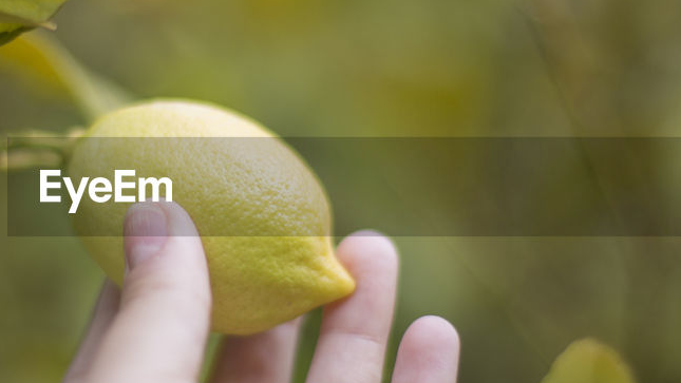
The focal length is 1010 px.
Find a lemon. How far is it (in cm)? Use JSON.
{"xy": [223, 207], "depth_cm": 28.8}
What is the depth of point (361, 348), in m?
0.335
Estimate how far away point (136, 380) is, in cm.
24.8
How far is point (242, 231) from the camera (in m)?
0.290
